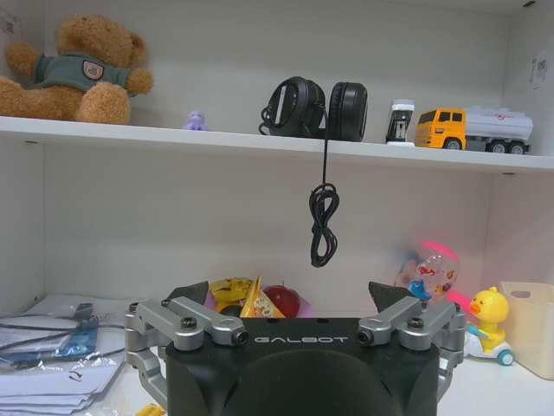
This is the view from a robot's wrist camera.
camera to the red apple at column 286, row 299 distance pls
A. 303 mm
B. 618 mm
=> B.
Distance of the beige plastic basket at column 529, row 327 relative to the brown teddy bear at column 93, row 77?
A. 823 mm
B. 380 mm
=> A.
